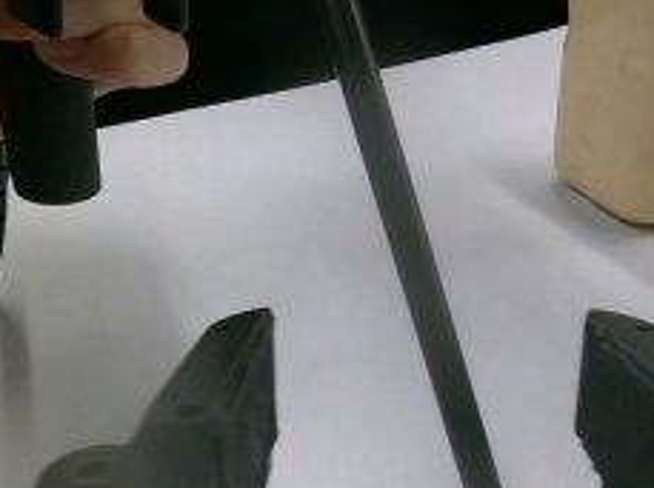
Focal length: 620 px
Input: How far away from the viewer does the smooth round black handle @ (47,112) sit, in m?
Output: 0.169 metres.
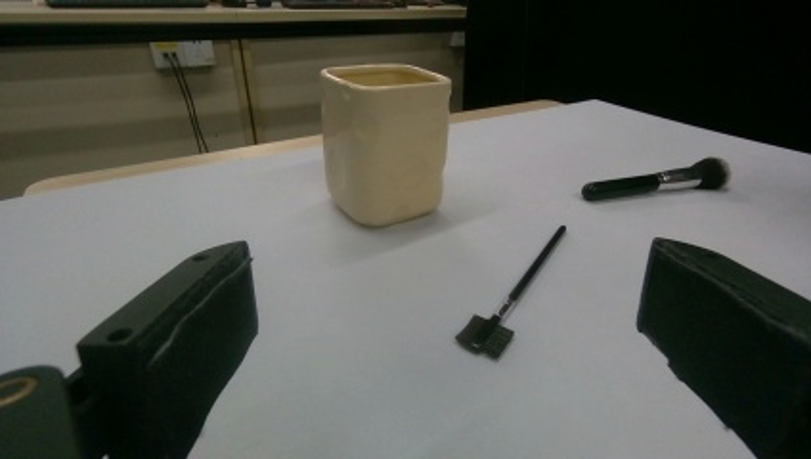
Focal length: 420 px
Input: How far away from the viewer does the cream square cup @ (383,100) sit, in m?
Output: 0.272 metres.
